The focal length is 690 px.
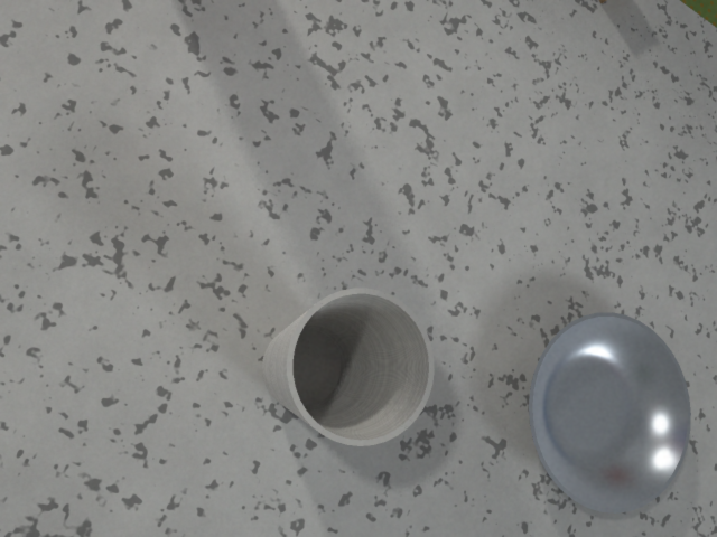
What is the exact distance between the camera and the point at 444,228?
0.50m

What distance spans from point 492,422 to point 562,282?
0.12 m

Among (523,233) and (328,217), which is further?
(523,233)

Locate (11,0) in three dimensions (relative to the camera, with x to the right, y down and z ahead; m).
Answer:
(-0.212, -0.164, 0.419)

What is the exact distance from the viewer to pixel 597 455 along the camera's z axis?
0.51 metres

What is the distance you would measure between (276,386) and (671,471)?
30.9 cm

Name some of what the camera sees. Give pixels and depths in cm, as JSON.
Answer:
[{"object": "bowl", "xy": [610, 412], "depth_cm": 51.8}, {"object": "cup", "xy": [353, 367], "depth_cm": 43.4}]

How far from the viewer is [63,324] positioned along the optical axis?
15.85 inches

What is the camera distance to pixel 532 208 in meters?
0.53

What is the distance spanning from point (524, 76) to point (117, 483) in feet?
1.36

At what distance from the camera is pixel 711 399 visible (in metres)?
0.56

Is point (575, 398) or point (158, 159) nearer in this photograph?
point (158, 159)

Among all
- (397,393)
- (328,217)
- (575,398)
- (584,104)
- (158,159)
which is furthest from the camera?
(584,104)

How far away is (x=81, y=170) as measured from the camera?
41.8 centimetres

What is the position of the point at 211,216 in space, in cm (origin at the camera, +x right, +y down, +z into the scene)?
(-9.5, -3.4, 44.1)

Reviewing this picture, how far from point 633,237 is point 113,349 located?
40.3 centimetres

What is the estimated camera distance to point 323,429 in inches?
12.96

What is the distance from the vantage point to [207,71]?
45.4 cm
